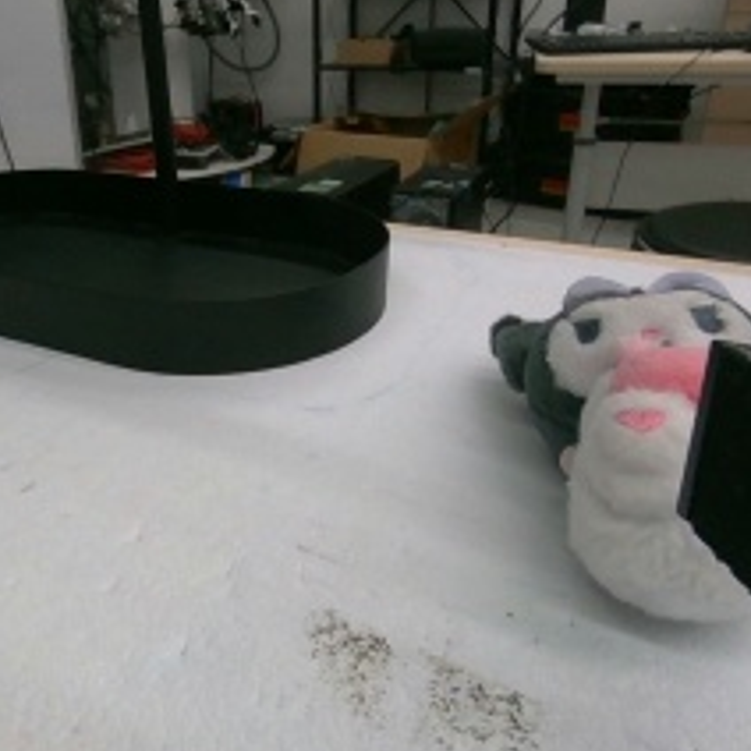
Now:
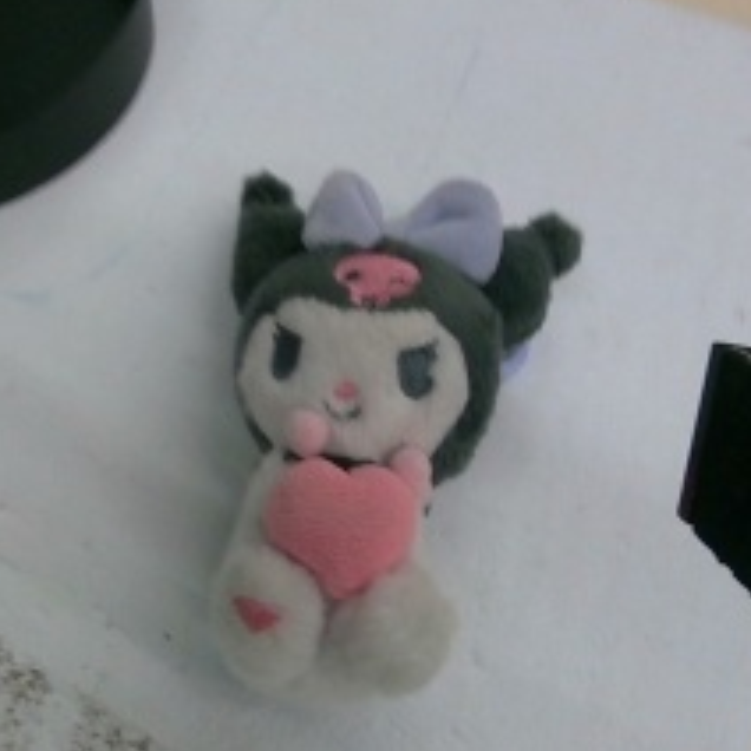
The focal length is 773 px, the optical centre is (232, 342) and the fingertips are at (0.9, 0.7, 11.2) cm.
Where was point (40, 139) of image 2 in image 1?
[322, 311]
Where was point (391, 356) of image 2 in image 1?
[682, 307]
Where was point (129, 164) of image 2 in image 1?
[382, 351]
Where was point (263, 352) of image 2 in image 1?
[567, 333]
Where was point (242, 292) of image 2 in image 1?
[514, 369]
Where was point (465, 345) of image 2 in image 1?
[742, 308]
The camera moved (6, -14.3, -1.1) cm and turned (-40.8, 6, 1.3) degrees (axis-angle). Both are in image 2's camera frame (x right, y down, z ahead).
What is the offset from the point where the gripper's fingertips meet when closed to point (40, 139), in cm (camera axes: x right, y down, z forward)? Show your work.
In image 1: (322, 311)
Lens distortion: small
With the camera's turn undone = (322, 311) rotated by (40.8, -6, -1.3) degrees = (245, -380)
Parallax in y = -380 - 139 = -519 px
Pixels from centre = -380 - 342 = -722 px
Depth = (focal length · move down - pixels from centre · move ahead) / parallax = (773 · (-14.3) - (-722) · (-1.1)) / (-519) = (-11053.9 - 794.2) / (-519) = -11848.1 / (-519) = 22.8 cm
Right of the camera = (x - centre x) · depth / focal length = (40 - 232) · 22.8 / 773 = -5.7 cm
Down from the camera = (y - centre y) · depth / focal length = (139 - 342) · 22.8 / 773 = -6.0 cm
Offset = (right, down, depth) - fingertips = (-5.7, -6.0, 22.8) - (0.9, 0.7, 11.2) = (-6.6, -6.7, 11.6) cm
Between the fingers? no
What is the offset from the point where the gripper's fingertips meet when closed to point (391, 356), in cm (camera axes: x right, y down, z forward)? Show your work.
In image 1: (682, 307)
Lens distortion: small
With the camera's turn undone = (682, 307) rotated by (40.8, -6, -1.3) degrees = (708, -375)
Parallax in y = -375 - 356 = -731 px
Pixels from centre = -375 - 342 = -717 px
Depth = (focal length · move down - pixels from centre · move ahead) / parallax = (773 · (-14.3) - (-717) · (-1.1)) / (-731) = (-11053.9 - 788.7) / (-731) = -11842.6 / (-731) = 16.2 cm
Right of the camera = (x - centre x) · depth / focal length = (391 - 232) · 16.2 / 773 = 3.3 cm
Down from the camera = (y - centre y) · depth / focal length = (356 - 342) · 16.2 / 773 = 0.3 cm
Offset = (right, down, depth) - fingertips = (3.3, 0.3, 16.2) - (0.9, 0.7, 11.2) = (2.4, -0.4, 5.0) cm
Between the fingers? no
